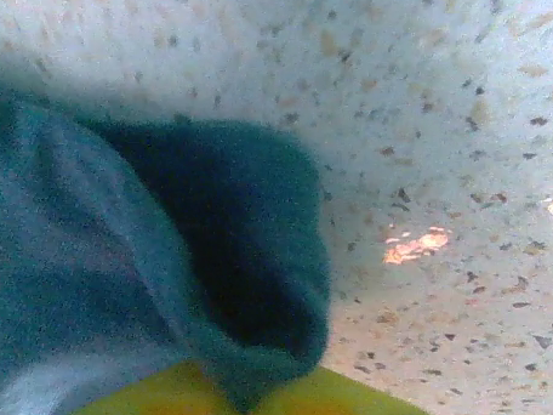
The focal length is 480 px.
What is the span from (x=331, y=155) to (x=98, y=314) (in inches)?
2.25

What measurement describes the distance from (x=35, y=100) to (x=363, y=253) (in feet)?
0.230

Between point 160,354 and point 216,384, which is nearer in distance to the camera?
point 216,384

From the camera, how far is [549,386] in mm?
105

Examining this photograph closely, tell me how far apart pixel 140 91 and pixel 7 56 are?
2.6 cm

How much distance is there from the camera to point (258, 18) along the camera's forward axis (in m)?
0.076

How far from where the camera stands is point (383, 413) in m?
0.067

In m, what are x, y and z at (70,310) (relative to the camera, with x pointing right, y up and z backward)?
(-0.043, -0.021, -0.096)

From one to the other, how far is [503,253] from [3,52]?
0.329ft

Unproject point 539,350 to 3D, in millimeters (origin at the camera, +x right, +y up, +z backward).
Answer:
(53, -29, -100)

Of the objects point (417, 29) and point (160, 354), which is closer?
point (417, 29)

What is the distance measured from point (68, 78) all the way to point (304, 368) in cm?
6.7

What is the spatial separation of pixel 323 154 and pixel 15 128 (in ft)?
0.184

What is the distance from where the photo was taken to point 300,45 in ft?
0.254

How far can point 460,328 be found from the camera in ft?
0.329

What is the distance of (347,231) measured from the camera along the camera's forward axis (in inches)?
3.66

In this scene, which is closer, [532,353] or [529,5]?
[529,5]

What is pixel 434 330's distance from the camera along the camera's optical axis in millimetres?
102

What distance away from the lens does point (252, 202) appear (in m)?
0.085

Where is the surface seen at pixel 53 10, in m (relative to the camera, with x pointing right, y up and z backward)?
(-0.039, 0.035, -0.079)

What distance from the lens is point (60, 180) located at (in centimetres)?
8.5
